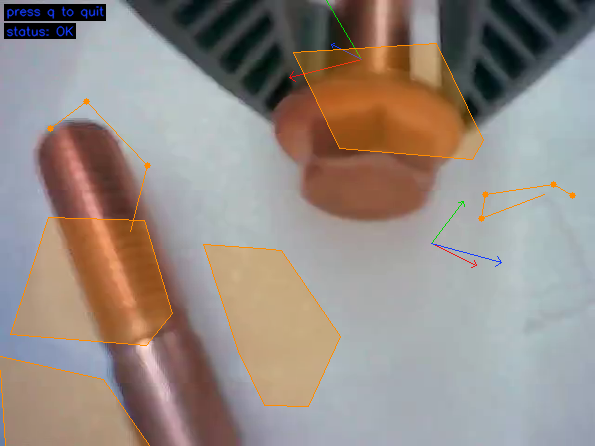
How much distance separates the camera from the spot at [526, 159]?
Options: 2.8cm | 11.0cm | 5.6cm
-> 11.0cm
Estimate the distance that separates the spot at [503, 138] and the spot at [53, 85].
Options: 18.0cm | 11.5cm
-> 11.5cm
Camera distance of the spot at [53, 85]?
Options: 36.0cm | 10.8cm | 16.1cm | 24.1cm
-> 10.8cm
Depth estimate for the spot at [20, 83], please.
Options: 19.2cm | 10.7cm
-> 10.7cm
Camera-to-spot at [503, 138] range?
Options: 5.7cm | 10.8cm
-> 10.8cm
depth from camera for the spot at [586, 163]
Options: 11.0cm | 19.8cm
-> 11.0cm
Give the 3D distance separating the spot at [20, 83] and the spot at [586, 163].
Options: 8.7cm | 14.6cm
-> 14.6cm
